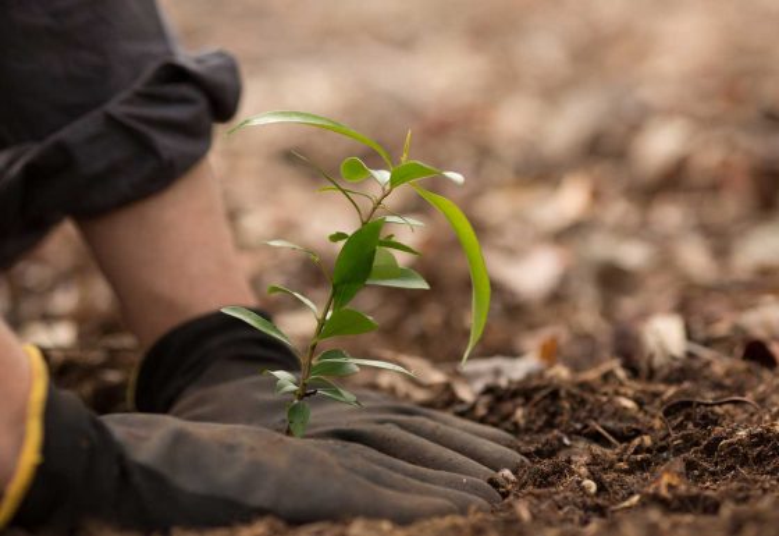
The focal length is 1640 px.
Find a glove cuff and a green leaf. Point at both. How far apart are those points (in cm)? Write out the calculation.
Glove cuff: at (202, 357), depth ≈ 91.3 cm
Green leaf: at (472, 263), depth ≈ 75.3 cm
Offset across the image ≈ 15.1 cm
Depth offset = 91.3 - 75.3 = 16.0 cm
Total distance = sqrt(offset across the image^2 + depth offset^2) = sqrt(15.1^2 + 16.0^2) = 22.0 cm
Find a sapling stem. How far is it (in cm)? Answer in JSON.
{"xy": [313, 348], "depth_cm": 76.5}
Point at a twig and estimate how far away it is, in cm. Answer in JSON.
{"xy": [708, 403], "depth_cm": 85.0}
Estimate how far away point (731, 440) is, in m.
0.79
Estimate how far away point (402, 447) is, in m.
0.80
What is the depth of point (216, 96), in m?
0.99
